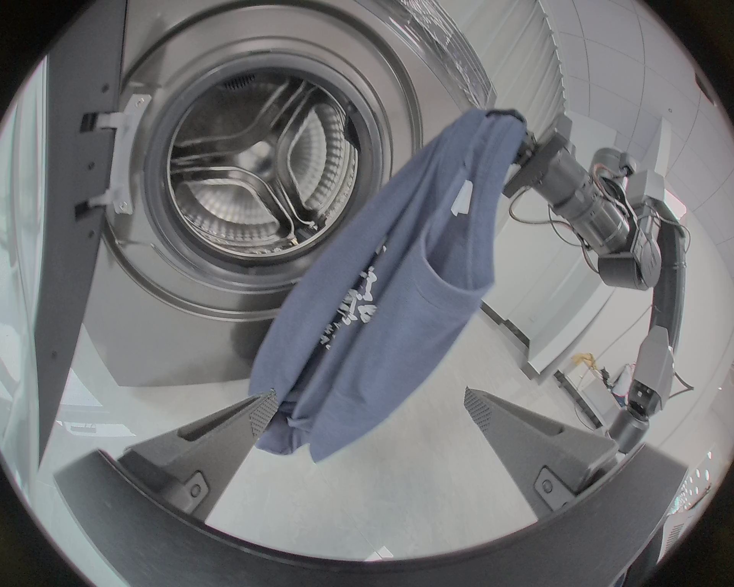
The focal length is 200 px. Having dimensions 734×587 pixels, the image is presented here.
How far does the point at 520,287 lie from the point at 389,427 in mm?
2278

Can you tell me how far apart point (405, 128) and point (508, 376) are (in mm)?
1553

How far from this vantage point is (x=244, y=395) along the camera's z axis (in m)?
0.408

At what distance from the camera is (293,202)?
1.678 ft

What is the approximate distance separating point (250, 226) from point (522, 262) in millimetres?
2550

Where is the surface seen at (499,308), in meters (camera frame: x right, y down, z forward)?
(1.609, 0.196, 2.117)

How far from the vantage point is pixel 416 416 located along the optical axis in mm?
594

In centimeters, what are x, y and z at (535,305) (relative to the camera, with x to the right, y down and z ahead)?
(194.1, 14.4, 185.8)

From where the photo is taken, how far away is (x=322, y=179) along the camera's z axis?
520 mm

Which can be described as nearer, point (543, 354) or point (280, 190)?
point (280, 190)

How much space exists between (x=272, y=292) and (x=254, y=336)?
109 millimetres

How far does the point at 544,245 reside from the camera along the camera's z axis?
1.722 meters

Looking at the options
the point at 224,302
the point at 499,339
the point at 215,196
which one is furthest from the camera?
the point at 499,339

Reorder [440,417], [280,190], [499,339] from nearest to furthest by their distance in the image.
1. [280,190]
2. [440,417]
3. [499,339]

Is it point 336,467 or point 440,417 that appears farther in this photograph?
point 440,417

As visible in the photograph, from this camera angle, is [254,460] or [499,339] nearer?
[254,460]

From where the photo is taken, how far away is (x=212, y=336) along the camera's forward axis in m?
0.294

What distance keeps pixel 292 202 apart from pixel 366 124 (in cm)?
36.0

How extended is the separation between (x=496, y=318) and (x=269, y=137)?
8.493ft

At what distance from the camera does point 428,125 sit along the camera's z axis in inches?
9.82

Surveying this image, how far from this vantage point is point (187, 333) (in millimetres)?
258

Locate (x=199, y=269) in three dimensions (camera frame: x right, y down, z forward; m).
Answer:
(-0.229, -0.032, 0.223)

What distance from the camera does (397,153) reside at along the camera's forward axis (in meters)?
0.271
